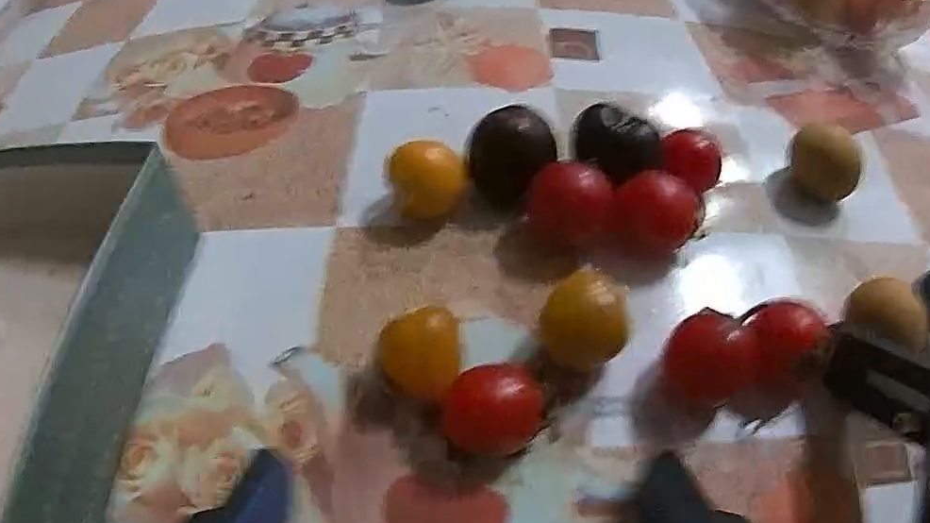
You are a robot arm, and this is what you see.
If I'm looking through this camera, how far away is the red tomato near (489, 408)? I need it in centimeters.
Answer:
approx. 11.5 cm
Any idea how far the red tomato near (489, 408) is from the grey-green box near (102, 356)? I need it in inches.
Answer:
approx. 3.4 in
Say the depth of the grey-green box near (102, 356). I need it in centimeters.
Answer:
approx. 11.0 cm
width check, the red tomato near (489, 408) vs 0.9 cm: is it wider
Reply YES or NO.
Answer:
YES
